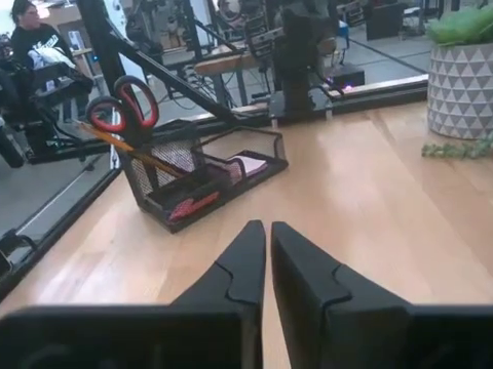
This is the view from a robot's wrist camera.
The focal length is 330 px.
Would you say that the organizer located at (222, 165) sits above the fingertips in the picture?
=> Yes.
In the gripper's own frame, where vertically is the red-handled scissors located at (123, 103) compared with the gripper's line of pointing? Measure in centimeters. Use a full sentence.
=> Measured in the wrist cam image, the red-handled scissors located at (123, 103)'s vertical distance from the end effector's aim line is 0.9 centimetres up.
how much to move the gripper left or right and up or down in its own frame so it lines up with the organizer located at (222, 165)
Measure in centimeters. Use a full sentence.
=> To line the gripper up with the organizer located at (222, 165) in its own frame, it should move 3.6 centimetres left and 8.1 centimetres down.
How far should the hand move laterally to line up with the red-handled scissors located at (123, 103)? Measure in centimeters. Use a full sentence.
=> The sideways correction needed to align the end effector with the red-handled scissors located at (123, 103) is 14.5 centimetres left.
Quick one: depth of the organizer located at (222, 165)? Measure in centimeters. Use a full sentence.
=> Measured from the camera, the organizer located at (222, 165) is 45.5 centimetres away.
